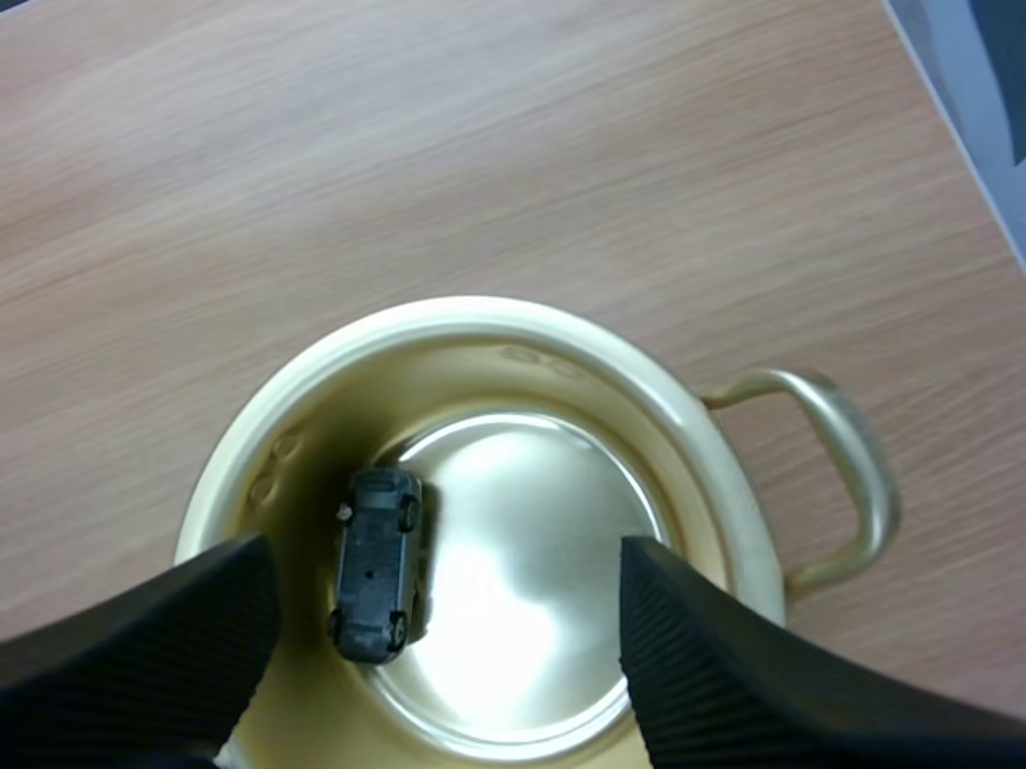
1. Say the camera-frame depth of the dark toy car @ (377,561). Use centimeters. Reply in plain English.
The dark toy car @ (377,561) sits 21.6 cm from the camera.
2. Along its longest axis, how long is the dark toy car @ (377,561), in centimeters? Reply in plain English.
From one end to the other, the dark toy car @ (377,561) is roughly 6.6 cm.
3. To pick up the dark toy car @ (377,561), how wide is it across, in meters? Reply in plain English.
The real width of the dark toy car @ (377,561) is roughly 0.028 m.
